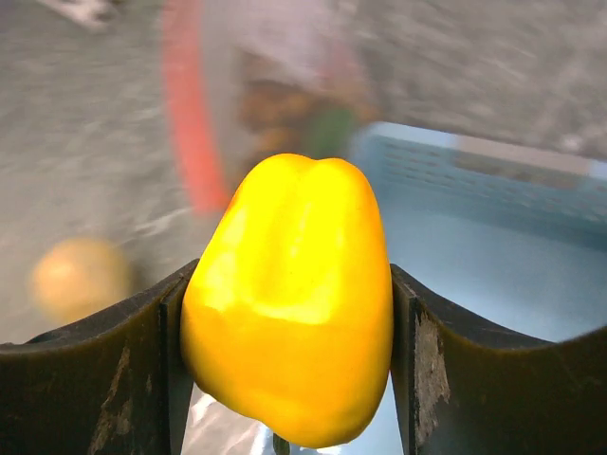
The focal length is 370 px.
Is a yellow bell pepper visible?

yes

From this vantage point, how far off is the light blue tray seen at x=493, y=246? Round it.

Around 30 cm.

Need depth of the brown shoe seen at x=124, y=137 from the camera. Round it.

I don't see a brown shoe.

